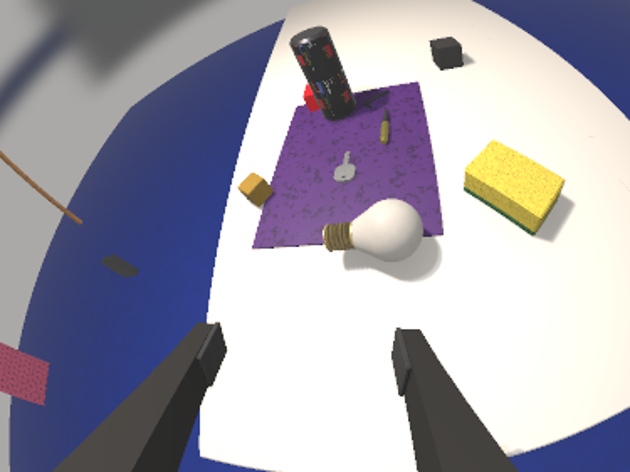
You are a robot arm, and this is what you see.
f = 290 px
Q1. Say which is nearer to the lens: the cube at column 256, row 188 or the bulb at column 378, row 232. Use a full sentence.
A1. From the camera's viewpoint, the closer of the cube at column 256, row 188 and the bulb at column 378, row 232 is the bulb.

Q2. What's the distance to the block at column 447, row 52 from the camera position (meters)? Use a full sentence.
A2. The estimated depth of the block at column 447, row 52 from the camera is 0.354 m.

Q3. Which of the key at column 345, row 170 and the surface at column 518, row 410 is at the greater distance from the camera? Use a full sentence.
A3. For the key at column 345, row 170 versus the surface at column 518, row 410, the deeper object is the key at column 345, row 170.

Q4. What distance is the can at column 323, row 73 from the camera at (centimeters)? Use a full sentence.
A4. Measured from the camera, the can at column 323, row 73 is 33.0 cm away.

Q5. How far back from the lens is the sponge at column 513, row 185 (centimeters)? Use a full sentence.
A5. The sponge at column 513, row 185 has a depth from the camera of 20.9 cm.

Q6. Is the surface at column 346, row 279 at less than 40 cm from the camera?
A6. yes

